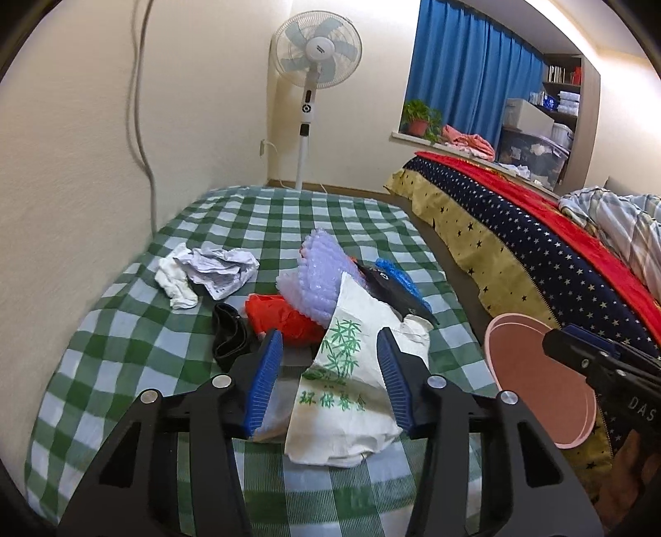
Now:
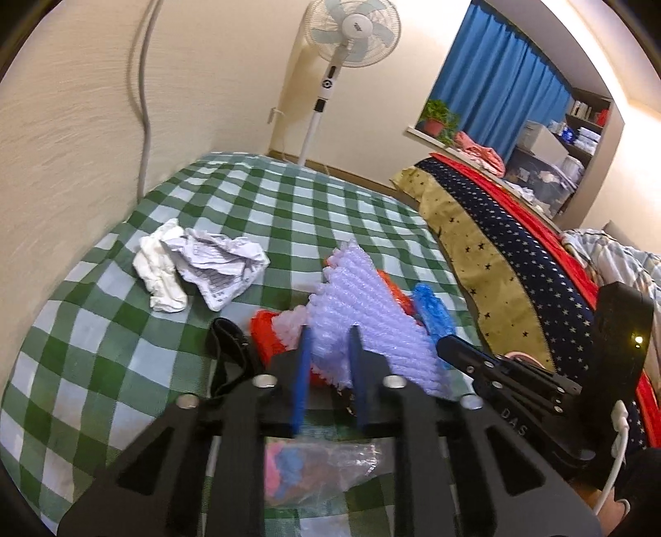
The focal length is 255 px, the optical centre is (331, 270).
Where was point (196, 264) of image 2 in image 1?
[202, 270]
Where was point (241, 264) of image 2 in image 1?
[237, 268]
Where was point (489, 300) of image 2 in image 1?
[486, 275]
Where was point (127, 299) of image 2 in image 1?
[152, 303]
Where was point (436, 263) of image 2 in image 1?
[416, 247]
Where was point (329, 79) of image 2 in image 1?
[307, 103]
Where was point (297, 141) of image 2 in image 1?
[291, 167]
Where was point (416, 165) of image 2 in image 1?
[404, 167]
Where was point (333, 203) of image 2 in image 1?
[317, 214]
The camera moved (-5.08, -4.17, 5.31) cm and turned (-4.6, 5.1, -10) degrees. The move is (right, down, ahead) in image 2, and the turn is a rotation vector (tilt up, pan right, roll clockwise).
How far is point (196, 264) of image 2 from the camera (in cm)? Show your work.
Match in image 1: (202, 270)
Lens distortion: too large to triangulate
Depth ≈ 18.9 cm
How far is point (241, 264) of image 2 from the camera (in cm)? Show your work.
Match in image 1: (237, 268)
Lens distortion: small
Without the rotation = (237, 268) rotated by (4.6, -5.1, 10) degrees = (213, 228)
Disparity in y = 228 − 264 = -36 px
Pixels from centre = 228 − 270 = -42 px
Depth = (focal length × move down − pixels from centre × move ahead) / disparity = (255 × (-4.17) − (-42) × 5.31) / (-36) = (-1063.35 − (-223.02)) / (-36) = -840.33 / (-36) = 23.3 cm
